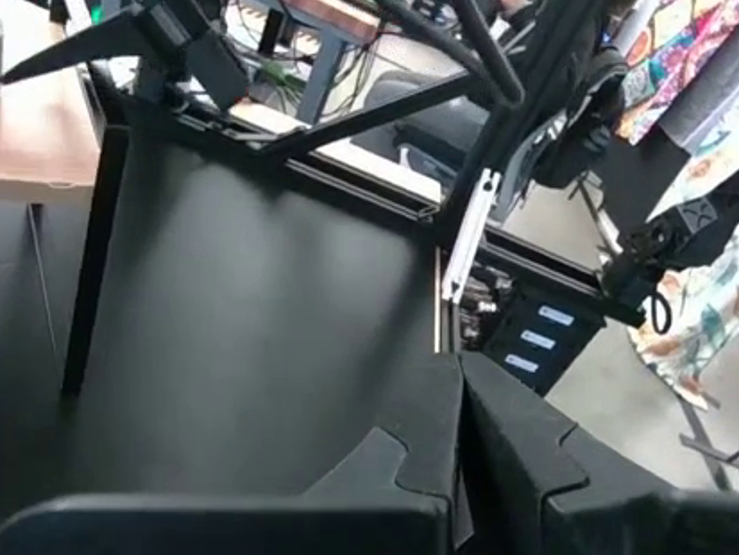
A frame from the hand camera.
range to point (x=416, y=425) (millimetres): 73
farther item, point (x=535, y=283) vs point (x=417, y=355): point (x=535, y=283)
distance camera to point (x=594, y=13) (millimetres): 543
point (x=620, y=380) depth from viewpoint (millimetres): 2254
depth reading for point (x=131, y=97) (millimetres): 642
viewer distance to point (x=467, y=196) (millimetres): 649
